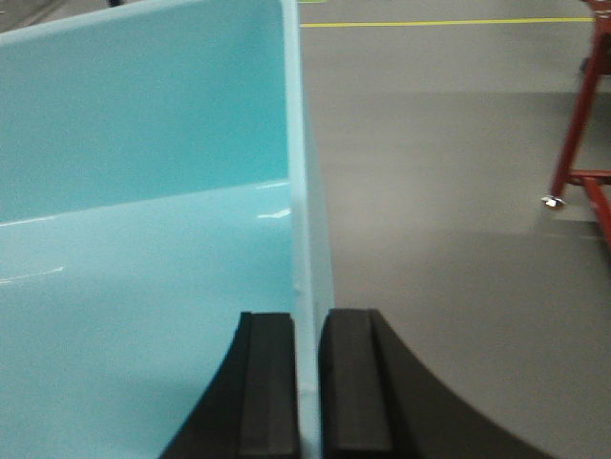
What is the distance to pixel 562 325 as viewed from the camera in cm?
146.3

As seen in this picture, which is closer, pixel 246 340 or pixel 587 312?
pixel 246 340

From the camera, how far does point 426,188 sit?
1.932 m

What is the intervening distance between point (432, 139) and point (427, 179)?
32.1cm

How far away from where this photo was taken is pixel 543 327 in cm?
138.7

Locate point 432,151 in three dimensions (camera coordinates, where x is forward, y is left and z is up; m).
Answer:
(2.172, -0.569, 0.287)

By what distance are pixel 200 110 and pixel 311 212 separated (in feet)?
0.439

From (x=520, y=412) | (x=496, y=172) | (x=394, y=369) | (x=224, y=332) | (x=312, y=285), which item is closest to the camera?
(x=394, y=369)

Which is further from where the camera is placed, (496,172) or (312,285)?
(496,172)

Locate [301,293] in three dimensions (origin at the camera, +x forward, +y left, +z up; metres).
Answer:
(0.121, 0.002, -0.020)

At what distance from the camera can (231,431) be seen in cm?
7.9

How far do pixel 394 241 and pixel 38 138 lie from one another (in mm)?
1503

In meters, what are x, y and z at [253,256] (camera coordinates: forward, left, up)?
(0.261, 0.030, -0.023)

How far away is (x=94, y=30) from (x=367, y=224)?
1.556 m

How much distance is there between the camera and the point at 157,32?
0.834 feet

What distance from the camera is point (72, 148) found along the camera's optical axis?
262 mm

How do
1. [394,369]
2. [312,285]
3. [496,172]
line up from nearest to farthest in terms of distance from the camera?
[394,369] < [312,285] < [496,172]

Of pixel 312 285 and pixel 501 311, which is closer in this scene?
pixel 312 285

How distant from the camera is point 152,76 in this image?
26.1cm

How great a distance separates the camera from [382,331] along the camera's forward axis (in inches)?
4.19

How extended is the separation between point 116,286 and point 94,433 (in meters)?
0.073

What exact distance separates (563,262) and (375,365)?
164.4 centimetres

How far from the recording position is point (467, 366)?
138.9 centimetres
